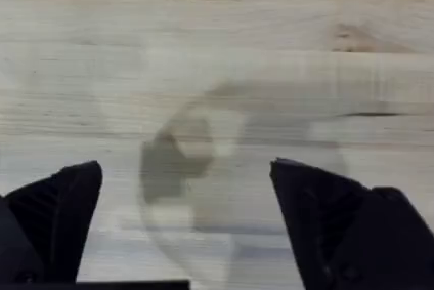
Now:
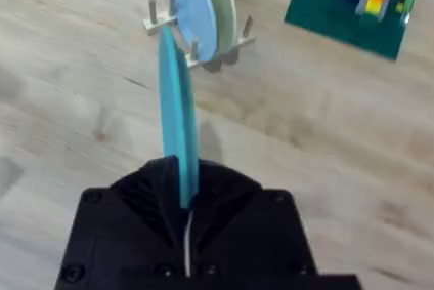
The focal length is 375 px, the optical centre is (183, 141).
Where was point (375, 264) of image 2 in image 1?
[347, 111]
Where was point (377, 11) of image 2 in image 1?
out of view
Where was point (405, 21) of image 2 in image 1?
out of view
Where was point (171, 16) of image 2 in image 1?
out of view
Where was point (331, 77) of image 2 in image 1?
out of view
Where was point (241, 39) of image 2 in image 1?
out of view
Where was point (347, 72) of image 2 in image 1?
out of view
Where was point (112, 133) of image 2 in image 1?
out of view
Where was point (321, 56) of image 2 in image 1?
out of view
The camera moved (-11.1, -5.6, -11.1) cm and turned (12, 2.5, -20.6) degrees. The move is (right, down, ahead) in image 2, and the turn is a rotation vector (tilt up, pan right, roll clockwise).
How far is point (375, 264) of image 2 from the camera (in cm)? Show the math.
In image 1: (347, 111)
Lens distortion: small
With the camera's turn undone = (347, 111) rotated by (-12, -2.5, 20.6) degrees = (317, 245)
Shift in x = 317 − 375 = -58 px
Pixels from centre = 317 − 183 = 134 px
Depth = (focal length × move right − pixels from centre × move ahead) / shift = (375 × (-11.1) − 134 × (-11.1)) / (-58) = (-4162.5 − (-1487.4)) / (-58) = -2675.1 / (-58) = 46.1 cm
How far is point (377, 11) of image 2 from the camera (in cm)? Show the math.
In image 1: out of view, so can't triangulate
Depth ≈ 44.3 cm
